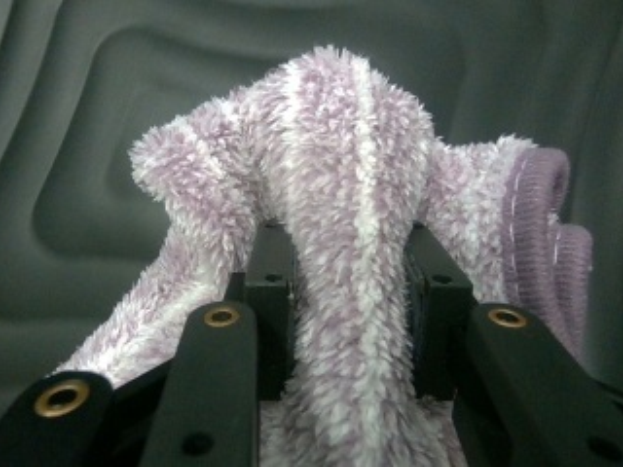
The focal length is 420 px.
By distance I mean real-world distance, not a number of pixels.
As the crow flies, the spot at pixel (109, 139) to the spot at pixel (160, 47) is 49 mm.
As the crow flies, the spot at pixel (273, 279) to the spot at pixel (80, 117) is 153 mm.
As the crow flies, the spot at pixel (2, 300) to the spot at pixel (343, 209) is 155 mm.
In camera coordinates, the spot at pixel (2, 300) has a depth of 166 mm.
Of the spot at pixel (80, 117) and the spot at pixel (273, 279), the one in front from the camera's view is the spot at pixel (273, 279).
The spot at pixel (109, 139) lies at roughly 185 mm from the camera.
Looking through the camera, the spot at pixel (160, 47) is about 193 mm away.
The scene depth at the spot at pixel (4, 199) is 172 mm.
